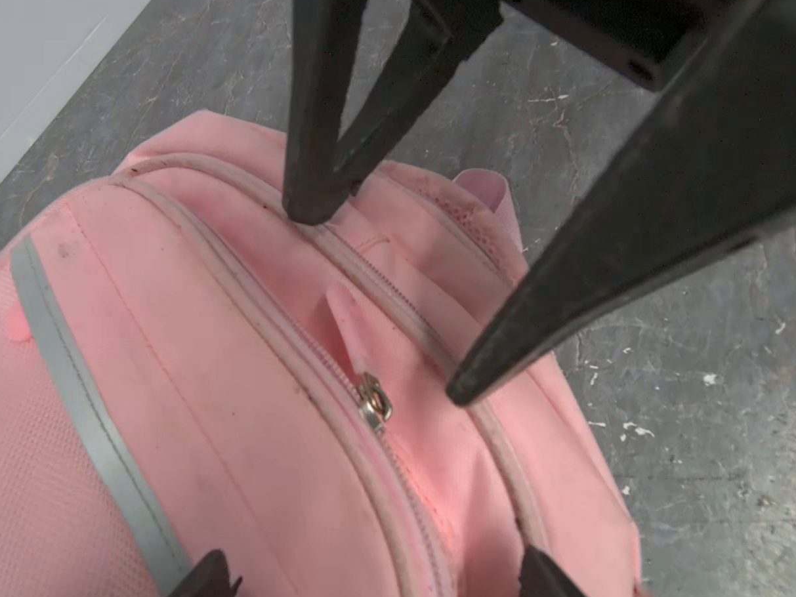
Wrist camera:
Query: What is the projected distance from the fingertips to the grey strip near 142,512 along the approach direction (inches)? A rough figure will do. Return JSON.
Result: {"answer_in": 1}
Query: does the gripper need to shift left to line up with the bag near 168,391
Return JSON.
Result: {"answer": true}
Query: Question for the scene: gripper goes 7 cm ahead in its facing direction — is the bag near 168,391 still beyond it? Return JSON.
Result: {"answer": false}
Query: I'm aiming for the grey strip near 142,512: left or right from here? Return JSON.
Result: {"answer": "left"}
